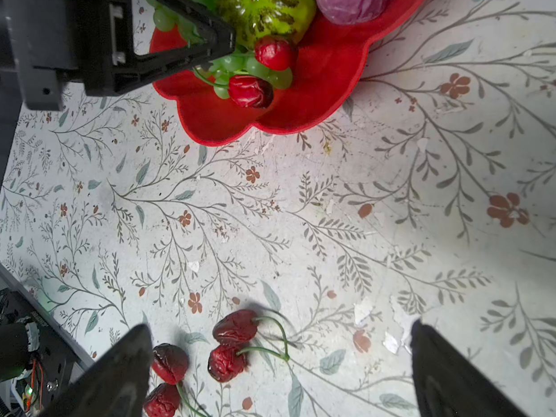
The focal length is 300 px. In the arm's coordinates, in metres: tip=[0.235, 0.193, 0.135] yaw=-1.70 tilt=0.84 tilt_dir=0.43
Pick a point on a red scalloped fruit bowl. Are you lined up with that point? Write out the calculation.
Red scalloped fruit bowl: at (333, 47)
Where the gripper would land if it went straight down: (376, 289)
Error right in the picture ~ -0.020 m
Error up in the picture ~ 0.168 m
Picture right, in the arm's axes = (cos(yaw), sin(yaw)) = (cos(-1.70), sin(-1.70)) = (-0.129, -0.992)
Picture up, in the arm's axes = (-sin(yaw), cos(yaw)) = (0.992, -0.129)
Move = error right * picture right + error up * picture up = -0.020 * (-0.129, -0.992) + 0.168 * (0.992, -0.129) = (0.169, -0.002) m
New position = tip + move = (0.235, 0.193) + (0.169, -0.002) = (0.404, 0.191) m
Distance to move = sqrt(0.169**2 + (-0.002)**2) = 0.169 m
Lined up (within 0.02 m)? 0.169 >= 0.02, so no
